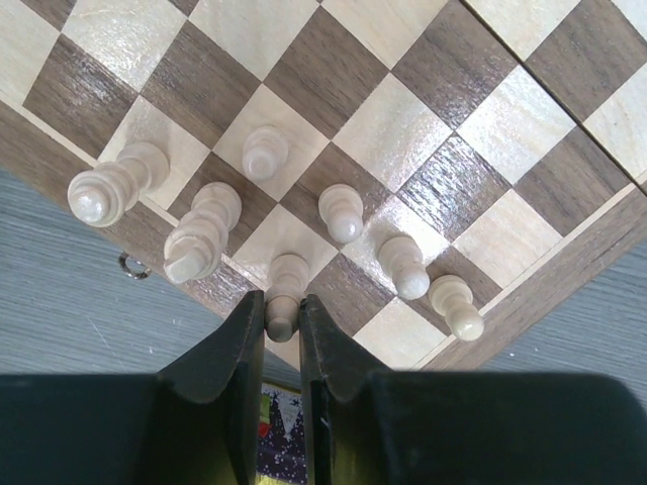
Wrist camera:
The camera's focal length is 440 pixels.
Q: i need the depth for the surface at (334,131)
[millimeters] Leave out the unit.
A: 154
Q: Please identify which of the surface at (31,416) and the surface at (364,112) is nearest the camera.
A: surface at (31,416)
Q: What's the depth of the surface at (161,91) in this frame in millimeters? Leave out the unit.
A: 146
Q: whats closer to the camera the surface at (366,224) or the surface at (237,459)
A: surface at (237,459)
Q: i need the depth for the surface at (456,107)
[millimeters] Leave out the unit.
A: 152
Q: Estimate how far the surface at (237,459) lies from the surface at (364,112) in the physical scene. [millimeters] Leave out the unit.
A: 119
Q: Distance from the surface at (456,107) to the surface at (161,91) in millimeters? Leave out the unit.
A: 101
